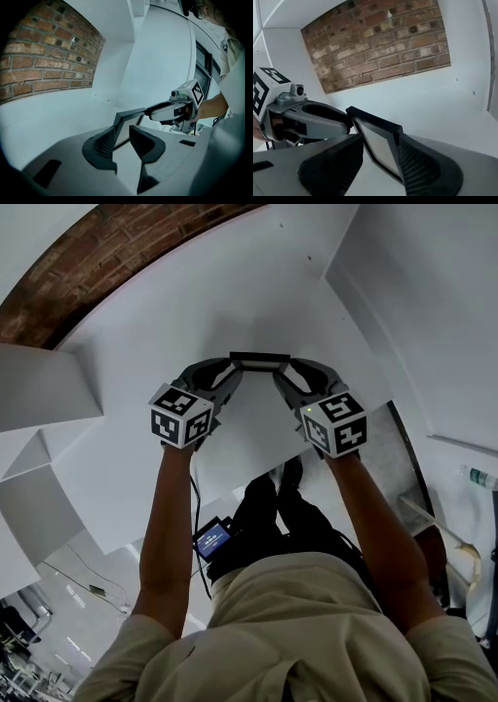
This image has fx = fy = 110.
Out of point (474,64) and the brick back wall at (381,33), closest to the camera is point (474,64).
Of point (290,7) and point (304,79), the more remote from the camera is point (304,79).
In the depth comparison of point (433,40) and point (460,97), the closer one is point (460,97).
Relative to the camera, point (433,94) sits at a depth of 41 centimetres.
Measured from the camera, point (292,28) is 42 centimetres away.
